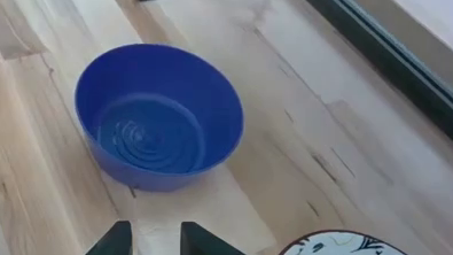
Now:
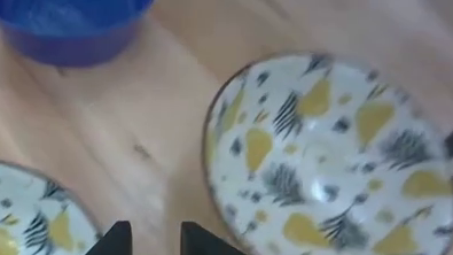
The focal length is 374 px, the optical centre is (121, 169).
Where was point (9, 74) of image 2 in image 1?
[88, 184]
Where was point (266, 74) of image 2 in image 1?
[322, 244]
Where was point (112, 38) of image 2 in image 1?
[188, 179]
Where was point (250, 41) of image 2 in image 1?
[303, 199]
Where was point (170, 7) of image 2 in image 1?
[235, 153]
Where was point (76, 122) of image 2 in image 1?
[138, 241]
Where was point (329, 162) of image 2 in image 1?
out of view
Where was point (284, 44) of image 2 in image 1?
[334, 208]
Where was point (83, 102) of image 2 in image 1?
[147, 224]
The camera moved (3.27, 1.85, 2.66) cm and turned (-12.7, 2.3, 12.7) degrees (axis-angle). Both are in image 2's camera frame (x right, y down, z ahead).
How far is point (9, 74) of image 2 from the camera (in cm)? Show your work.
Same point in image 1: (88, 184)
Lens distortion: small
Without the rotation = (88, 184) rotated by (12.7, -2.3, -12.7) degrees = (67, 110)
Shift in x = 67 - 9 = 58 px
Pixels from centre = 67 - 121 = -54 px
Depth = (focal length * move right - pixels from centre * move ahead) / shift = (374 * 3.27 - (-54) * 2.66) / 58 = (1222.98 - (-143.64)) / 58 = 1366.62 / 58 = 23.6 cm
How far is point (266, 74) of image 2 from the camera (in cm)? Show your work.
Same point in image 1: (322, 244)
Lens distortion: small
Without the rotation = (322, 244) rotated by (12.7, -2.3, -12.7) degrees = (304, 117)
Shift in y = 117 - 74 = 43 px
Pixels from centre = 117 - 169 = -52 px
Depth = (focal length * move down - pixels from centre * move ahead) / shift = (374 * 1.85 - (-52) * 2.66) / 43 = (691.9 - (-138.32)) / 43 = 830.22 / 43 = 19.3 cm
